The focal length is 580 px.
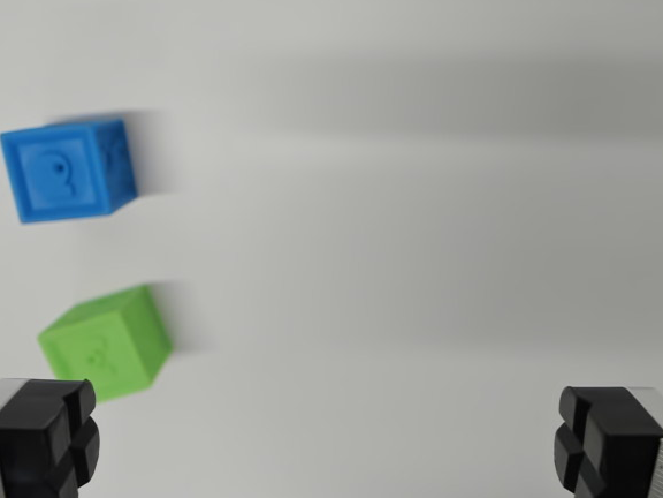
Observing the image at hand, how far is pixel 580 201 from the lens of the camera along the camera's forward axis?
0.392 meters

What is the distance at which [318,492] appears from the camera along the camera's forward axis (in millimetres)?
456

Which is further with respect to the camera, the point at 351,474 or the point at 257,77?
the point at 351,474

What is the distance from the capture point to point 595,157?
1.260 feet

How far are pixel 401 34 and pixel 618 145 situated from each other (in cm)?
16.0

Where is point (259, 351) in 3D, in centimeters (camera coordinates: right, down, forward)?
(-5.2, 7.4, 42.5)

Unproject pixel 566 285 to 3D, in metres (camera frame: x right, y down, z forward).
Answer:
(0.165, 0.025, 0.408)

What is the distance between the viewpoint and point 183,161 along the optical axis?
38.9 centimetres

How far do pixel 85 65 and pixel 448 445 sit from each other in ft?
1.205

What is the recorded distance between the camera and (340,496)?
1.496ft

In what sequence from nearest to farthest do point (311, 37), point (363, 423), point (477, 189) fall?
1. point (311, 37)
2. point (477, 189)
3. point (363, 423)

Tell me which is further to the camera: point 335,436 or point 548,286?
point 335,436

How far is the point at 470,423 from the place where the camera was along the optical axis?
0.438 m

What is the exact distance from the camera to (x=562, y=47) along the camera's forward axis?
0.367m

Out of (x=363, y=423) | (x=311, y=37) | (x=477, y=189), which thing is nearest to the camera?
(x=311, y=37)

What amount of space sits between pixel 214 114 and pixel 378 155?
4.33 inches

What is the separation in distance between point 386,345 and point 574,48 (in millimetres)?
233

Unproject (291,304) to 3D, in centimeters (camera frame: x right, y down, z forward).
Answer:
(-2.8, 4.0, 41.5)

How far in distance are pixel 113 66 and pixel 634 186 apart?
1.146 feet

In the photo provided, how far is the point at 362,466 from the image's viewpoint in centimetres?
44.9

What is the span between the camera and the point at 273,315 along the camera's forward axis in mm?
417

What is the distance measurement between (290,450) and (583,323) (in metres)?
0.235

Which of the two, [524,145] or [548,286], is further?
[548,286]
